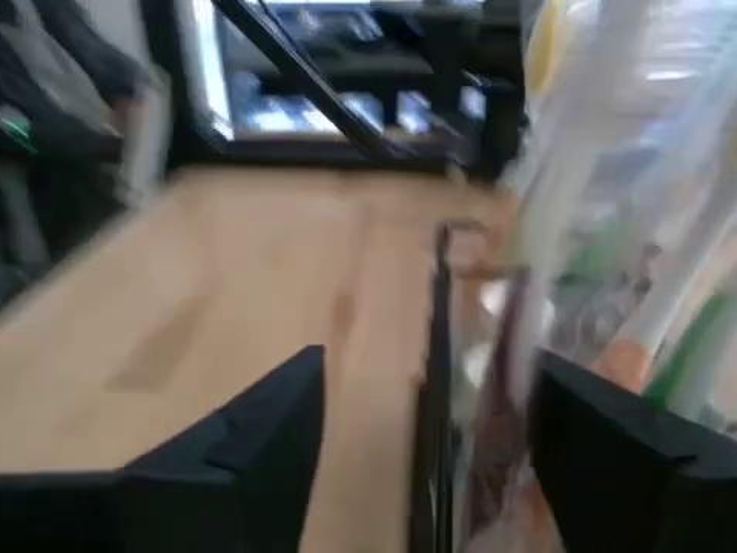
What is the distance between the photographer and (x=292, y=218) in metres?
0.459

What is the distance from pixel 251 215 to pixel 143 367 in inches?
8.34

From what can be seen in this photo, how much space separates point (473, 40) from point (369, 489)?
43.6 centimetres

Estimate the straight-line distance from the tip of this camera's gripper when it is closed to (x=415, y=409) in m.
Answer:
0.154

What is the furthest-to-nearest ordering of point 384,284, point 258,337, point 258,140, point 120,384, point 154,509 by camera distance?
point 258,140 > point 384,284 > point 258,337 > point 120,384 > point 154,509

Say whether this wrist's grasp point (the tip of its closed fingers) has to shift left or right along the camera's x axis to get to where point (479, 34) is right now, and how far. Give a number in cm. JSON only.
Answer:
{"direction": "right", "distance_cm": 9.6}

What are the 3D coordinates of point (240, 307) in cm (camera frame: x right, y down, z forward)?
(-8.6, 2.1, 33.6)

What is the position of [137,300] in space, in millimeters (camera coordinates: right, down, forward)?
(-159, 16, 344)

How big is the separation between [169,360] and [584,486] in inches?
10.34

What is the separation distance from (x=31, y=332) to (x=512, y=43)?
464mm

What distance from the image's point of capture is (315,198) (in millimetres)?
502

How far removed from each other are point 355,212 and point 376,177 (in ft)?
0.324

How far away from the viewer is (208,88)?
0.571m

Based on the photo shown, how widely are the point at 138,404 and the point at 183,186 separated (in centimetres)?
32.7

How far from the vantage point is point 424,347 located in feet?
0.979

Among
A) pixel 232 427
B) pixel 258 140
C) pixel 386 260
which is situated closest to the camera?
pixel 232 427

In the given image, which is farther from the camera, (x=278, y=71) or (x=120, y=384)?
(x=278, y=71)

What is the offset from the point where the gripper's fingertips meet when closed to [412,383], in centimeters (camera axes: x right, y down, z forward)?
(1.1, 4.0, 16.4)

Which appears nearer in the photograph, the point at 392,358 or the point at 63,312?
the point at 392,358

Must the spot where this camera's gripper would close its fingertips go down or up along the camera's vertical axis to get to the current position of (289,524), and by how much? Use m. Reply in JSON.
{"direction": "down", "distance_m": 0.020}

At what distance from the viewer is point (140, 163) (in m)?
0.508

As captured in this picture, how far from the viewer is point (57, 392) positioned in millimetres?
268

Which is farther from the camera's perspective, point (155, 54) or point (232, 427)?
point (155, 54)

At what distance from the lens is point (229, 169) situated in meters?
0.576

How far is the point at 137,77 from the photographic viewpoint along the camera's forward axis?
53.1 cm

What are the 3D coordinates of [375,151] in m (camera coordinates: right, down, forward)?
(0.008, -0.141, 0.561)

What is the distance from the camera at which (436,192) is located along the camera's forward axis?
0.512 meters
